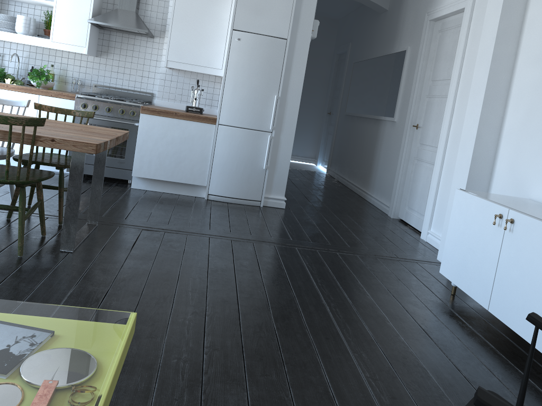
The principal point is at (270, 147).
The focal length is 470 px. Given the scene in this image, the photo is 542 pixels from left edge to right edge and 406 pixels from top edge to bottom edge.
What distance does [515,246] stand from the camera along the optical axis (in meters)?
2.56

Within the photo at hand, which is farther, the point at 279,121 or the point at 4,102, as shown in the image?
the point at 279,121

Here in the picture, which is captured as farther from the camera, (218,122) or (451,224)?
(218,122)

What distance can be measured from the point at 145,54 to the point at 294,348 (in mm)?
4260

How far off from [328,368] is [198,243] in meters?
1.64

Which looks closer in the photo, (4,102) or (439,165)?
(4,102)

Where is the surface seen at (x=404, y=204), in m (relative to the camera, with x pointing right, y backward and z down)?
(1.57, -5.46, 0.67)

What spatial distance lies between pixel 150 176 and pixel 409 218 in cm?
291

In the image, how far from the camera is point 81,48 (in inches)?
201

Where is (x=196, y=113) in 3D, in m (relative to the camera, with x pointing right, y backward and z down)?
(-0.84, -5.20, -0.38)

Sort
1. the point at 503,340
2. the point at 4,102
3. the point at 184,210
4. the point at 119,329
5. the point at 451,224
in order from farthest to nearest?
the point at 119,329 → the point at 184,210 → the point at 4,102 → the point at 451,224 → the point at 503,340

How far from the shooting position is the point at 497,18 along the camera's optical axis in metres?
3.69

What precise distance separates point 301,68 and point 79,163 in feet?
9.18

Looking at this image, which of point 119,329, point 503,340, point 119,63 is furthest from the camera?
point 119,329

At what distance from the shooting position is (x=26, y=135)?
265 centimetres

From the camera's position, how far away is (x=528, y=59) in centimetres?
356

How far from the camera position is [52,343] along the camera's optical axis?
7.69 meters

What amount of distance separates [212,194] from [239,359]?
3.07m

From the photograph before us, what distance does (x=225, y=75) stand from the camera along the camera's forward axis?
16.7ft

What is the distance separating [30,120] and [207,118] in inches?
94.0

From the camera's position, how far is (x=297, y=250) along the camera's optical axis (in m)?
3.69

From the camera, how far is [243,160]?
16.2ft

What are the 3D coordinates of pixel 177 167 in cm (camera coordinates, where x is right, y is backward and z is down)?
(-98, -491, 21)
